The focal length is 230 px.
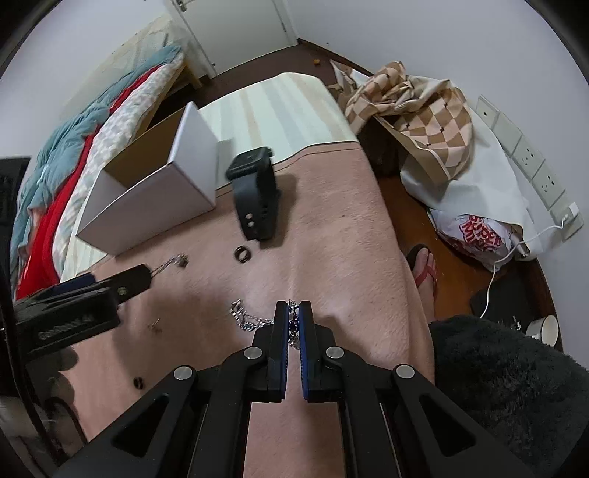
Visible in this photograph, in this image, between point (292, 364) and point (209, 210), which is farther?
point (209, 210)

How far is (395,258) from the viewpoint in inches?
5.95

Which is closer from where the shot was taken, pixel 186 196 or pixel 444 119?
pixel 186 196

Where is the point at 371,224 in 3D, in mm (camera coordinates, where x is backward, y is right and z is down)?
(-164, 59, -19)

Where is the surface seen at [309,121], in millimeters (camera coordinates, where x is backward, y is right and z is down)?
(-230, 18, -146)

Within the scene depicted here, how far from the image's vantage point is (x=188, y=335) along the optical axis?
16.6 centimetres

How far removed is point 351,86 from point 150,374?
35.63 inches

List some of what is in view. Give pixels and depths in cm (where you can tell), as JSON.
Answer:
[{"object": "silver chain bracelet", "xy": [246, 318]}, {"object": "black watch", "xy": [256, 194], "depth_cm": 15.4}, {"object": "box", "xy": [147, 198], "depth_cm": 17.5}, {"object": "sandal", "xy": [420, 279], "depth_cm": 47.1}, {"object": "dark ring", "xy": [241, 253]}]

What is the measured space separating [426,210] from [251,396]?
706 mm

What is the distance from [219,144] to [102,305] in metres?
0.25

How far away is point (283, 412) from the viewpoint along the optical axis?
12.4 cm

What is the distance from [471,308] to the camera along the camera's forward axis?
457 millimetres

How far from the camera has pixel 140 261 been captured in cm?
21.9

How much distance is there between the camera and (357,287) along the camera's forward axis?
5.78 inches

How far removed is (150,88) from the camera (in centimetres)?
77.7

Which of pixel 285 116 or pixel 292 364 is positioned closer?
pixel 292 364

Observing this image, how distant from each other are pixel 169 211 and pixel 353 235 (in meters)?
0.17

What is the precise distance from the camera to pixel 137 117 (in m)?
0.62
